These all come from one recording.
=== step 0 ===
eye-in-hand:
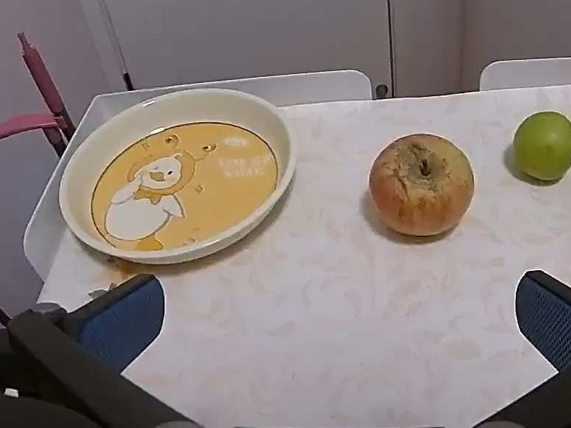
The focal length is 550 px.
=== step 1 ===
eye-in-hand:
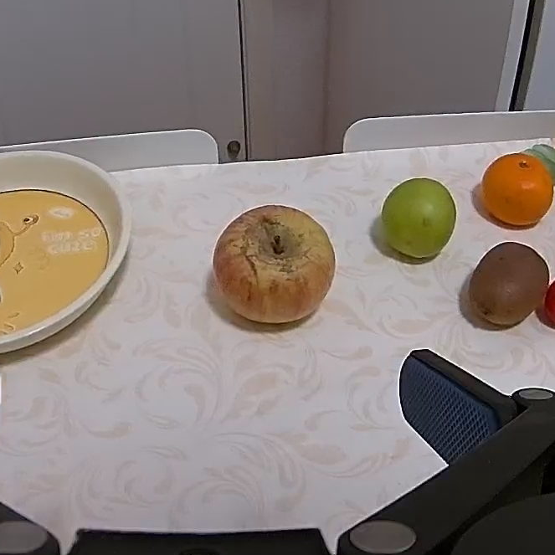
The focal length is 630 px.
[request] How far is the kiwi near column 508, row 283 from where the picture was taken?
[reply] 35.5 cm
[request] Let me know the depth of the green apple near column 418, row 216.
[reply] 39.4 cm
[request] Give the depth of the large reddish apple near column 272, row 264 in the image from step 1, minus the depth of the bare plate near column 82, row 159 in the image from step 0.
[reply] -9.0 cm
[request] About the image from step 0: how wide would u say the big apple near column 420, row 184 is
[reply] 7.3 cm
